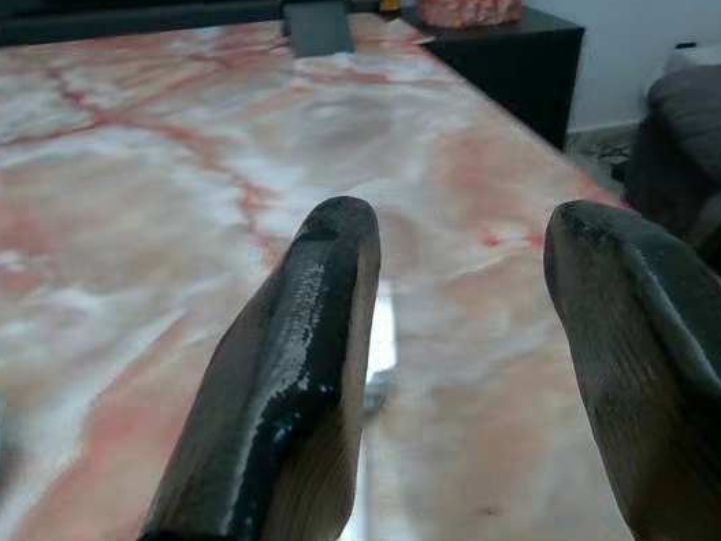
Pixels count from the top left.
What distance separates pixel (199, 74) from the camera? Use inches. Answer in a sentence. The depth is 20.0 in.
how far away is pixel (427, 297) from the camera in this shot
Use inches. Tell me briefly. Approximately 8.9 in.
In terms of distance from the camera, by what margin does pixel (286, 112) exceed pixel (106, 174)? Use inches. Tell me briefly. Close to 2.6 in.
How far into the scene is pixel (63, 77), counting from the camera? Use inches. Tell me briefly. Close to 21.0 in.
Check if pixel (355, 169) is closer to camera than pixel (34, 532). no
